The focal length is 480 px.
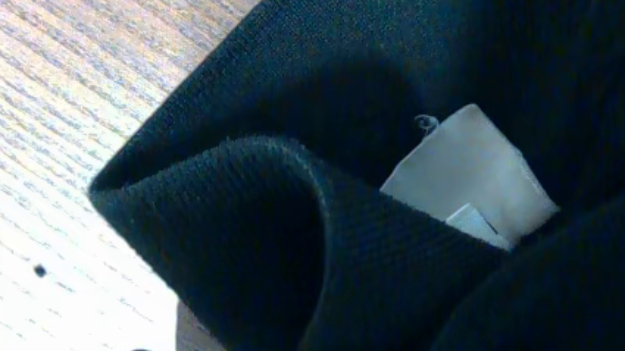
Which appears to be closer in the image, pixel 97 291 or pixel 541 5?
pixel 541 5

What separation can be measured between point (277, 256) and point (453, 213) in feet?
0.114

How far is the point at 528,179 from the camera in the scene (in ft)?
0.292

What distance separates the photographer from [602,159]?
0.285 ft

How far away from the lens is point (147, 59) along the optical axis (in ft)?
0.313

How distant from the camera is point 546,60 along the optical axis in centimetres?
8.6

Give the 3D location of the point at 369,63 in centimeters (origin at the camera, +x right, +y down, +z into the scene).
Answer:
(1.1, -2.1, 9.0)

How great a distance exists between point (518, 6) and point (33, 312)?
11.9 cm

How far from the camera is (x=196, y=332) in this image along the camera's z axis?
103 millimetres

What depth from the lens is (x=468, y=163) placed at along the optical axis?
0.296 ft

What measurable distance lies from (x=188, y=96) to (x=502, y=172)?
2.38 inches

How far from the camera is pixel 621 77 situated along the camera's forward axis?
0.085 metres

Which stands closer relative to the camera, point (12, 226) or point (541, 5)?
point (541, 5)

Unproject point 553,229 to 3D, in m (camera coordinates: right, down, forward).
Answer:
(0.045, 0.010, 0.089)

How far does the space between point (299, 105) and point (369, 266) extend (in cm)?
3.3

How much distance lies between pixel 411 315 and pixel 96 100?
0.075 metres

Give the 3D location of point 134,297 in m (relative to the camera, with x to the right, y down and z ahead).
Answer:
(-0.039, 0.027, 0.104)

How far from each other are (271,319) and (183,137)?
0.127 feet

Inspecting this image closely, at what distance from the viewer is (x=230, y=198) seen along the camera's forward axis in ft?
0.280

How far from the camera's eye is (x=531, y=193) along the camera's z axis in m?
0.089
